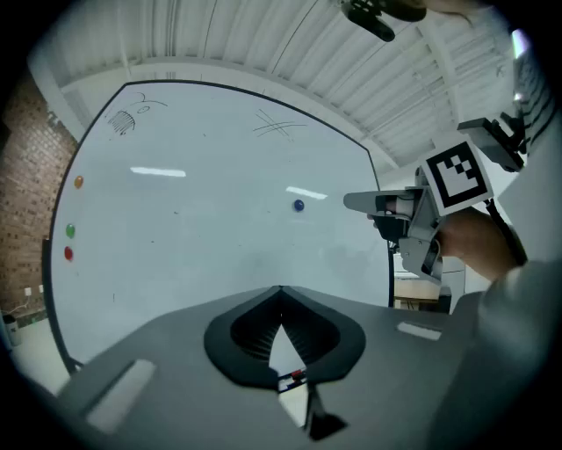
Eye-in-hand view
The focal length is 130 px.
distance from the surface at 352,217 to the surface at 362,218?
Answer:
Approximately 6.3 cm.
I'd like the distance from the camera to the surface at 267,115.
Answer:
Approximately 36.3 cm.
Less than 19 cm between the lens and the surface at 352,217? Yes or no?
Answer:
No.
